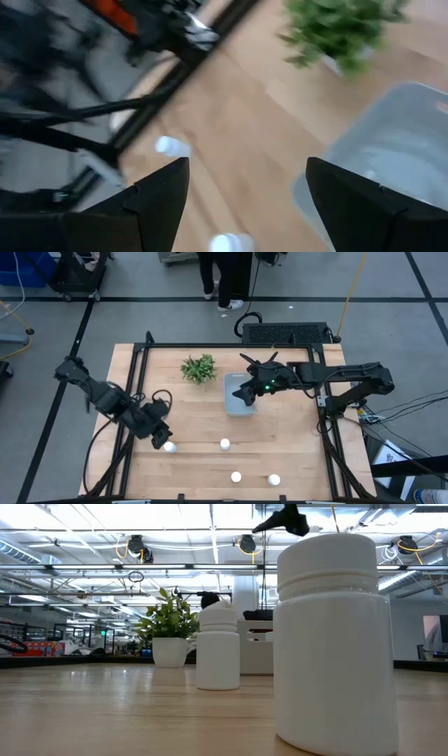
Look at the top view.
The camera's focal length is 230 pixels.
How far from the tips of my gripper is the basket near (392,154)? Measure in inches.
I'd put it at 11.4 inches.
